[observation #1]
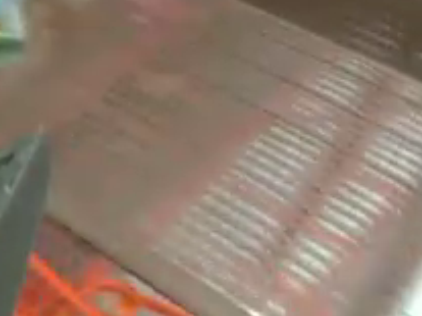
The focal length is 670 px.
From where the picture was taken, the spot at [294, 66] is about 22.1 inches away.
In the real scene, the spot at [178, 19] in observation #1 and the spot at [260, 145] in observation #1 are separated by 6.0 inches, point to point.
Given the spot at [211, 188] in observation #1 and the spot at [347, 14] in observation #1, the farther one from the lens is the spot at [347, 14] in observation #1.
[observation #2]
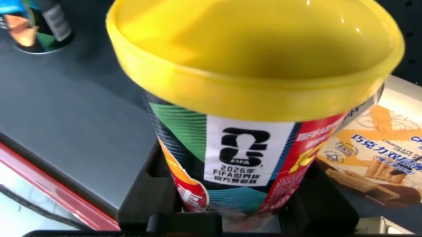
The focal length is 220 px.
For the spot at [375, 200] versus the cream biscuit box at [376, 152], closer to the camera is the cream biscuit box at [376, 152].
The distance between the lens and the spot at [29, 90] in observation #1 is 20.7 inches.
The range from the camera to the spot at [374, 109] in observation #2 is 6.3 inches.
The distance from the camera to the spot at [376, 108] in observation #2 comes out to 6.3 inches.
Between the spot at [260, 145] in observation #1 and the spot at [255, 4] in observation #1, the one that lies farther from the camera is the spot at [255, 4] in observation #1.
